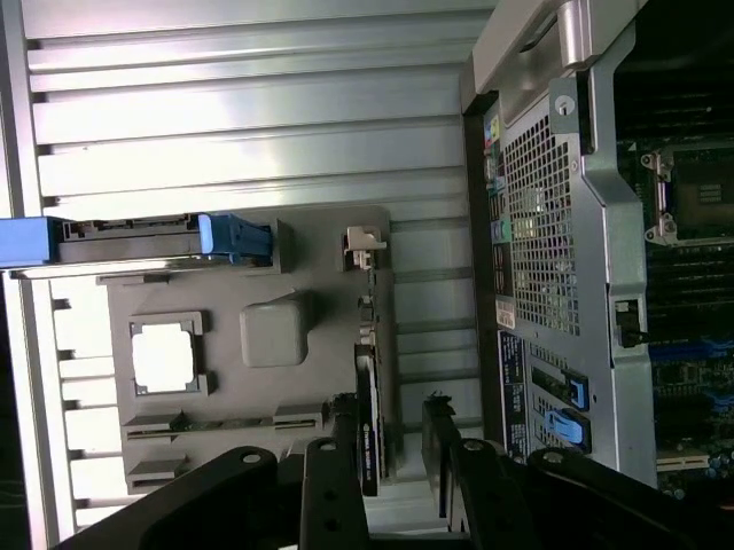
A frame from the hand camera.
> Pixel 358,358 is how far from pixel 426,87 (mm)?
~213 millimeters
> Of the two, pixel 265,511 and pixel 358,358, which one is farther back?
pixel 358,358
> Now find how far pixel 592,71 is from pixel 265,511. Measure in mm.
~211 millimeters
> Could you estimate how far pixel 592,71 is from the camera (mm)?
~196 millimeters
